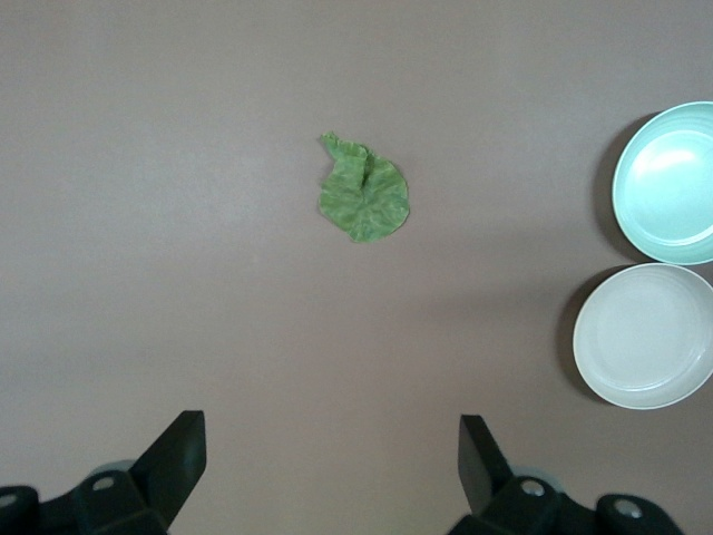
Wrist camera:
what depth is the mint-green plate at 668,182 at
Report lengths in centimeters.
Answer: 54.3
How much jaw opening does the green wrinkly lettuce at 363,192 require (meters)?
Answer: 0.111
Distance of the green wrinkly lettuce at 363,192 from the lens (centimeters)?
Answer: 54.9
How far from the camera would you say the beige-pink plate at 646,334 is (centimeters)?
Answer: 57.3
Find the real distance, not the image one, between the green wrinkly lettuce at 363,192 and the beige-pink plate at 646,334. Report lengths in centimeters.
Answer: 42.2
